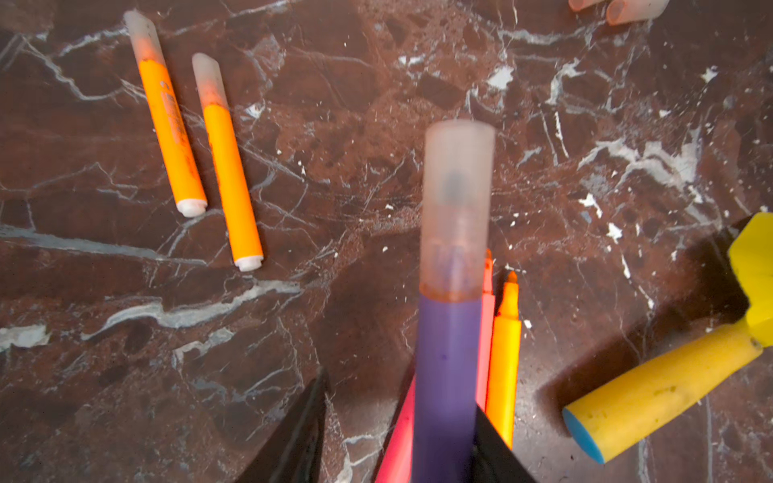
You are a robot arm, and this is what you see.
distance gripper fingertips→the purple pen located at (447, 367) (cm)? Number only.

4.5

